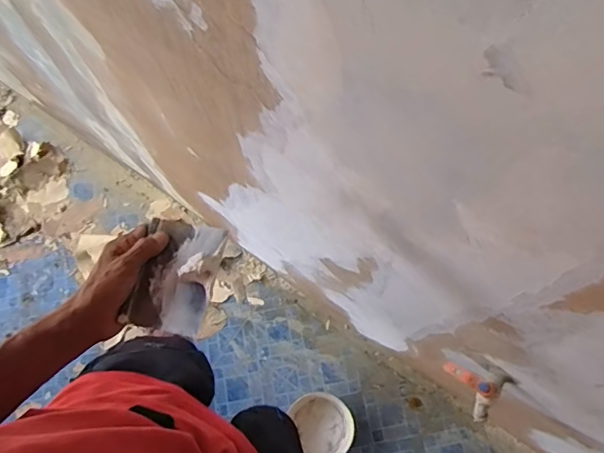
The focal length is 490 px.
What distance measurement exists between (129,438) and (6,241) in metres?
1.497

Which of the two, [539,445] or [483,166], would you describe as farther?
[539,445]

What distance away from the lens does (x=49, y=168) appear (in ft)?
5.522

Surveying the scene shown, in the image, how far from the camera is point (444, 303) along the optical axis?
740mm

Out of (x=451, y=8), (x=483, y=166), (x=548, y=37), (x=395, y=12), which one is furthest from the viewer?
(x=483, y=166)

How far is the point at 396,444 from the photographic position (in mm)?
1394

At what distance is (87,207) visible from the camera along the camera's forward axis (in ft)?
5.460

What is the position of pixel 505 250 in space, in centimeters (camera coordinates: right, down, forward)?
(19.8, 2.3, 47.5)

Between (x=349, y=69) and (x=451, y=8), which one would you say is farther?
(x=349, y=69)

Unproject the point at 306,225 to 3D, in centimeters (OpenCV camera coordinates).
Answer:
(0.8, -0.2, 85.4)

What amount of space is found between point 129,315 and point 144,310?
15 millimetres

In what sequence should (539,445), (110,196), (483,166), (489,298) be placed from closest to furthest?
(483,166) < (489,298) < (539,445) < (110,196)

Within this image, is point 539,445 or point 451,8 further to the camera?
point 539,445

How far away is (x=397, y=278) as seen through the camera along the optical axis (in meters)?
0.780

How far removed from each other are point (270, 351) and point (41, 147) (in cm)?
105.2

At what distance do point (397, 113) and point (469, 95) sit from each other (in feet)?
0.257

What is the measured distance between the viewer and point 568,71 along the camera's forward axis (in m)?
0.260

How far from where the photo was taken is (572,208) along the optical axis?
350 mm

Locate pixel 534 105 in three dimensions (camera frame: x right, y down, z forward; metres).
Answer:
(0.140, -0.073, 0.295)

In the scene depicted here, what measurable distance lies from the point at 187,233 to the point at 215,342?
1.029 m

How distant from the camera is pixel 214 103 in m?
0.638

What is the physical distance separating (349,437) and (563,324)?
0.973 metres

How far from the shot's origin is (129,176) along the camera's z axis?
65.96 inches
